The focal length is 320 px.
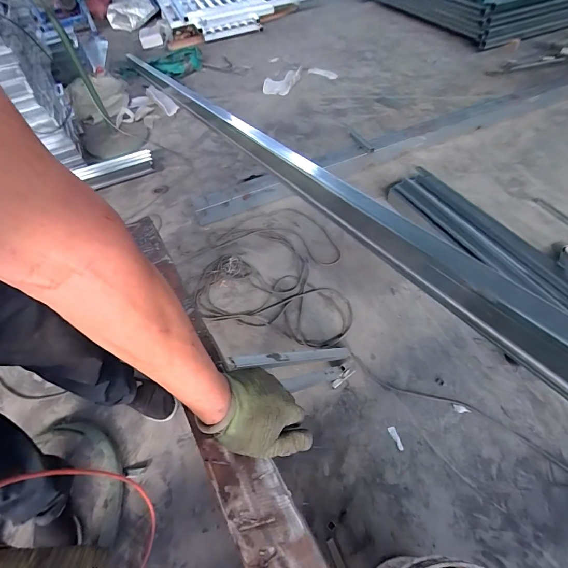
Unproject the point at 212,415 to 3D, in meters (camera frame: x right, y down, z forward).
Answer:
(-0.083, 0.152, 0.371)

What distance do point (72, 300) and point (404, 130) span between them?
81.24 inches

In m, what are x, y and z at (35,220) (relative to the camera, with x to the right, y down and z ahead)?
(-0.154, -0.039, 0.199)

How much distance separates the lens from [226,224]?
5.231ft

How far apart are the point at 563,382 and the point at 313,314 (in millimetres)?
872

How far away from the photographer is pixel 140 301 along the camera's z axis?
0.262m

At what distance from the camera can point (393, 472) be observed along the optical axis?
94.1 centimetres

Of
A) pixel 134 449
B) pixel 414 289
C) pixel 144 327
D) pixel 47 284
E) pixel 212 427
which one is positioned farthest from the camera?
pixel 414 289

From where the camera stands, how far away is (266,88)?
7.579 feet

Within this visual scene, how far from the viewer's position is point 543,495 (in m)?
0.878

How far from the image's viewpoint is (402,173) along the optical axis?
168.4 cm

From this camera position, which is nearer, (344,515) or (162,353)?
(162,353)

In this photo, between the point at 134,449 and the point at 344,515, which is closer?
the point at 344,515

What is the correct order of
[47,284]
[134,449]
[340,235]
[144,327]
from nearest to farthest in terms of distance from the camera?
[47,284], [144,327], [134,449], [340,235]

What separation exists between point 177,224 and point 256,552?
5.022ft

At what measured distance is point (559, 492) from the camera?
0.882m

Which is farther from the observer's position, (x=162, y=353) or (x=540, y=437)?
(x=540, y=437)

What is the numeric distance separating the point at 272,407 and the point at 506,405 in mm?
974

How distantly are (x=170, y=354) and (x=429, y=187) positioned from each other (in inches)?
63.88

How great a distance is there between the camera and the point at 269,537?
362 mm

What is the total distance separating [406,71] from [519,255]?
1.689 m

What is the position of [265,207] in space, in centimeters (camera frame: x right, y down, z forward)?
(-9.9, -40.4, 168.5)

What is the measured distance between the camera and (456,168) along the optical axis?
66.94 inches
